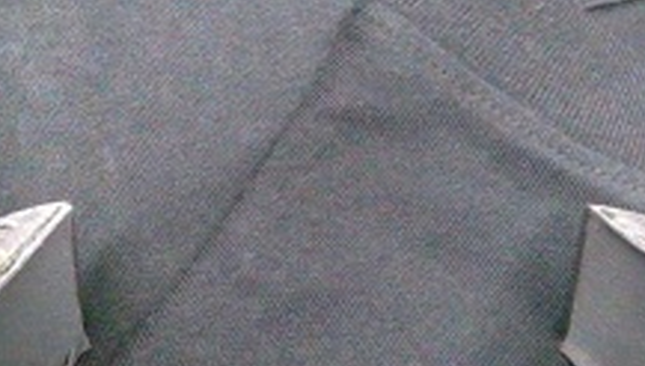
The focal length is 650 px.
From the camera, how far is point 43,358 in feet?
0.264

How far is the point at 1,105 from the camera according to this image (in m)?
0.139

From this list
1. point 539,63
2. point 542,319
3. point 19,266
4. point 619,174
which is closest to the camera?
point 19,266

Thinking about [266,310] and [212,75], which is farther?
[212,75]

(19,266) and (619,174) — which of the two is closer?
(19,266)

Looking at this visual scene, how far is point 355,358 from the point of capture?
0.119m

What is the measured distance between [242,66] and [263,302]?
58mm

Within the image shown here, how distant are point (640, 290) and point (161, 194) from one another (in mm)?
90

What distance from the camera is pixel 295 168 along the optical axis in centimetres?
13.8

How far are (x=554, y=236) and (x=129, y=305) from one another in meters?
0.076

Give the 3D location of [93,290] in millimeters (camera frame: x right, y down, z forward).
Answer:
(-39, 18, 107)

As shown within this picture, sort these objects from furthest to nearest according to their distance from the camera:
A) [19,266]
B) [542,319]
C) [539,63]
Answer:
[539,63] > [542,319] > [19,266]

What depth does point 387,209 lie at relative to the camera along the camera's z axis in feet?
0.446

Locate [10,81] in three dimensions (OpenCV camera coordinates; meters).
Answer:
(-0.071, -0.023, 0.142)

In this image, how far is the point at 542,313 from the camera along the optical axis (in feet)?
0.361

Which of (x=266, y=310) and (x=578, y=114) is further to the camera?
(x=578, y=114)

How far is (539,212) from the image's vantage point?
0.126 metres

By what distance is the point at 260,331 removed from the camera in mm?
120

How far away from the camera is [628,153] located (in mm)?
146

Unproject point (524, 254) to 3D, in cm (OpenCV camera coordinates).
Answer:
(3.6, 1.3, 11.8)

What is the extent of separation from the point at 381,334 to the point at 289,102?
0.056m

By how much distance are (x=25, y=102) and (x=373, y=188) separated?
0.080 m

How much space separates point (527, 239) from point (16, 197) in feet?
0.322
